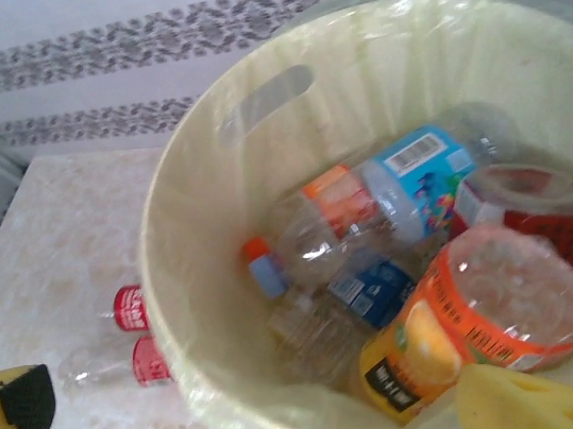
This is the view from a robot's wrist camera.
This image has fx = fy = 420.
**In screen terms, is the bottle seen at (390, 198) up or down from the bin seen at (350, 80)?**
down

**In the photo, does the bottle need to be moved right or left to come in line with the stationary gripper?**
left

**Looking at this image, is the bin seen at (350, 80) to the left of the gripper? Write 1 for yes and 0 for no.**
0

